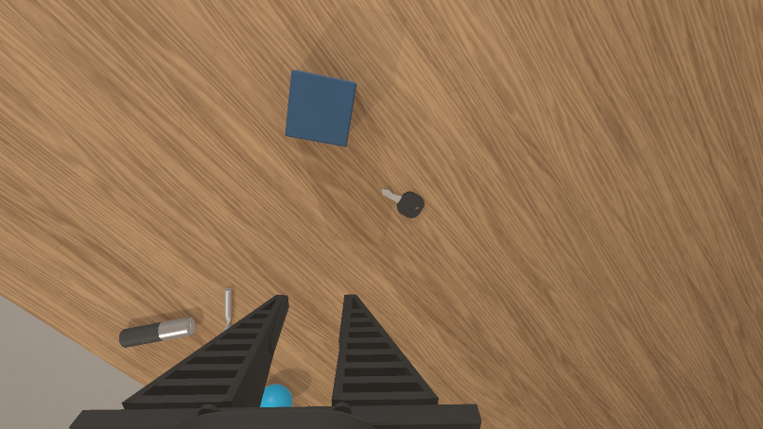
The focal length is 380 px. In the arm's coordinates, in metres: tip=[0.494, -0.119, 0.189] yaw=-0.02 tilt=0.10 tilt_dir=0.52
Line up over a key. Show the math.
Key: pixel (407, 202)
Spot straight below the gripper: (329, 180)
Error right in the picture ≈ 0.070 m
Error up in the picture ≈ -0.023 m
Picture right, in the arm's axes = (cos(yaw), sin(yaw)) = (cos(-0.02), sin(-0.02)) = (1.000, -0.020)
Picture up, in the arm's axes = (-sin(yaw), cos(yaw)) = (0.020, 1.000)
Move = error right * picture right + error up * picture up = 0.070 * (1.000, -0.020) + (-0.023) * (0.020, 1.000) = (0.070, -0.024) m
Target = tip + move = (0.494, -0.119) + (0.070, -0.024) = (0.564, -0.143) m
Distance to move = sqrt(0.070^2 + (-0.024)^2) = 0.074 m
Lined up to begin with (within 0.02 m)? 0.074 >= 0.02, so no
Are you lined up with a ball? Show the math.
Ball: pixel (276, 397)
Spot straight below the gripper: (329, 180)
Error right in the picture ≈ -0.067 m
Error up in the picture ≈ -0.225 m
Picture right, in the arm's axes = (cos(yaw), sin(yaw)) = (cos(-0.02), sin(-0.02)) = (1.000, -0.020)
Picture up, in the arm's axes = (-sin(yaw), cos(yaw)) = (0.020, 1.000)
Move = error right * picture right + error up * picture up = -0.067 * (1.000, -0.020) + (-0.225) * (0.020, 1.000) = (-0.072, -0.224) m
Target = tip + move = (0.494, -0.119) + (-0.072, -0.224) = (0.422, -0.343) m
Distance to move = sqrt((-0.072)^2 + (-0.224)^2) = 0.235 m
Lined up (within 0.02 m)? 0.235 >= 0.02, so no
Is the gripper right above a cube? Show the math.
Cube: pixel (320, 108)
Spot straight below the gripper: (329, 180)
Error right in the picture ≈ -0.002 m
Error up in the picture ≈ 0.067 m
Picture right, in the arm's axes = (cos(yaw), sin(yaw)) = (cos(-0.02), sin(-0.02)) = (1.000, -0.020)
Picture up, in the arm's axes = (-sin(yaw), cos(yaw)) = (0.020, 1.000)
Move = error right * picture right + error up * picture up = -0.002 * (1.000, -0.020) + 0.067 * (0.020, 1.000) = (-0.001, 0.067) m
Target = tip + move = (0.494, -0.119) + (-0.001, 0.067) = (0.493, -0.052) m
Distance to move = sqrt((-0.001)^2 + 0.067^2) = 0.067 m
Lined up (within 0.02 m)? 0.067 >= 0.02, so no
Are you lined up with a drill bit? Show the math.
Drill bit: pixel (228, 307)
Spot straight below the gripper: (329, 180)
Error right in the picture ≈ -0.106 m
Error up in the picture ≈ -0.125 m
Picture right, in the arm's axes = (cos(yaw), sin(yaw)) = (cos(-0.02), sin(-0.02)) = (1.000, -0.020)
Picture up, in the arm's axes = (-sin(yaw), cos(yaw)) = (0.020, 1.000)
Move = error right * picture right + error up * picture up = -0.106 * (1.000, -0.020) + (-0.125) * (0.020, 1.000) = (-0.108, -0.123) m
Target = tip + move = (0.494, -0.119) + (-0.108, -0.123) = (0.386, -0.242) m
Distance to move = sqrt((-0.108)^2 + (-0.123)^2) = 0.164 m
Lined up (within 0.02 m)? 0.164 >= 0.02, so no
